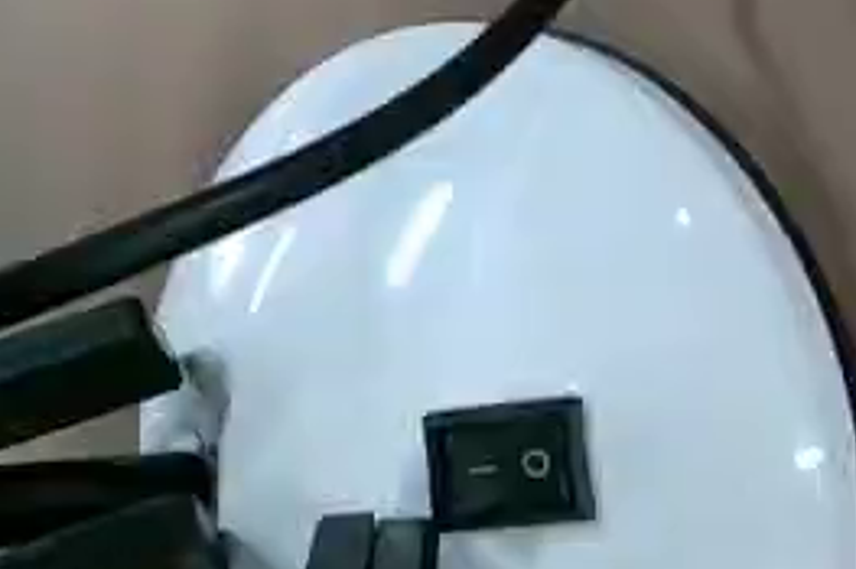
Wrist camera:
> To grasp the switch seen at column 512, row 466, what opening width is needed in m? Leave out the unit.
0.017
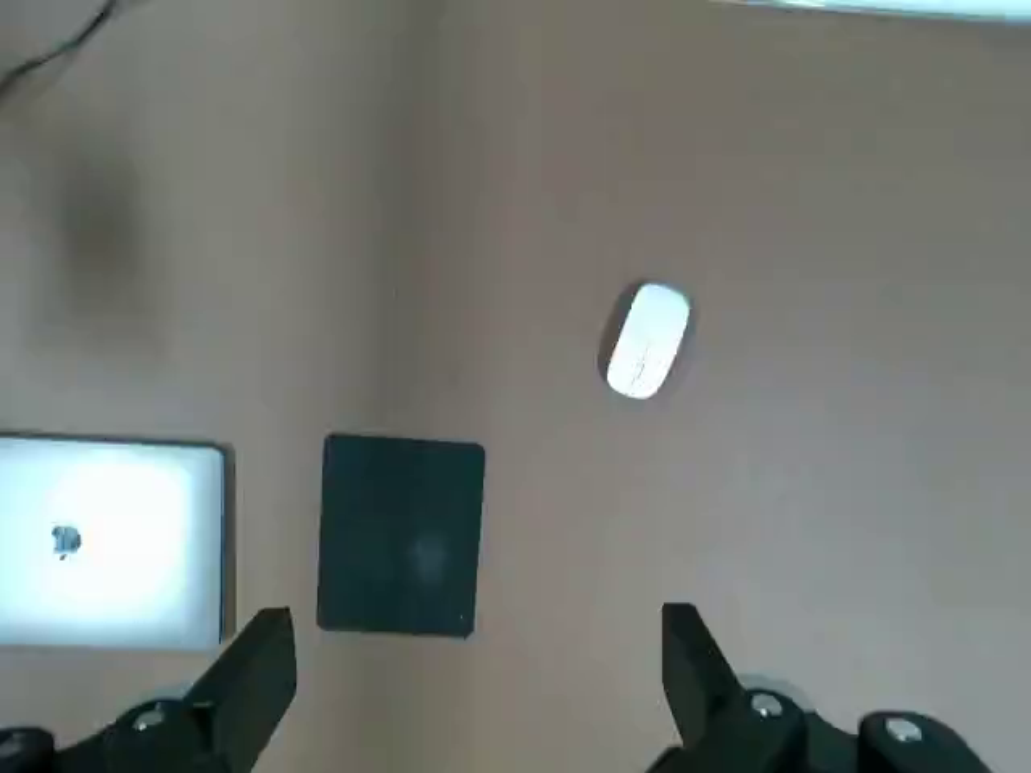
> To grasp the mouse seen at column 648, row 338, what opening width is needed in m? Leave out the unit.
0.061
